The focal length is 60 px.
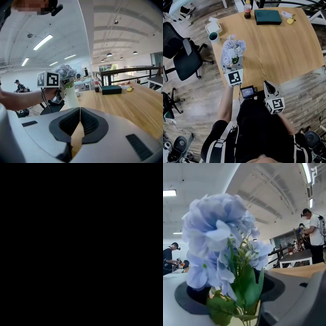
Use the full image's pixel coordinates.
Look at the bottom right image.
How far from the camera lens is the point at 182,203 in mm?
1478

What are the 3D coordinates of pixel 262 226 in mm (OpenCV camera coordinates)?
(2073, -2035, 6701)

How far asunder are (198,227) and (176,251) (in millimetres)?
5517

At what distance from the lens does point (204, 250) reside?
5.9cm

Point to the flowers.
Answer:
(220, 241)

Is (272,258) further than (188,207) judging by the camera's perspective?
Yes

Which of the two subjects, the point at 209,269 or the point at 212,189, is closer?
the point at 209,269

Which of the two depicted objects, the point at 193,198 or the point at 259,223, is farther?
the point at 259,223

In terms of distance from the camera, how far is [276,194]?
8.315ft

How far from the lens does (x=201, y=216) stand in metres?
0.052

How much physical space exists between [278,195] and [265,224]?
4.009m

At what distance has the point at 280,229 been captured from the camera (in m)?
5.697

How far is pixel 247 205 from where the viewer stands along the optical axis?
9.621 ft

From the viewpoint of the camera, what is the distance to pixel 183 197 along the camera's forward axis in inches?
48.32

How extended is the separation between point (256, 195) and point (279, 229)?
446.5 centimetres

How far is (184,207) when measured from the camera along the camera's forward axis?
1.721m

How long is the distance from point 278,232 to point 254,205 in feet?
13.022

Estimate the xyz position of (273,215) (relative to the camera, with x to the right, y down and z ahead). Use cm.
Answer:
(266.3, -246.0, 494.5)
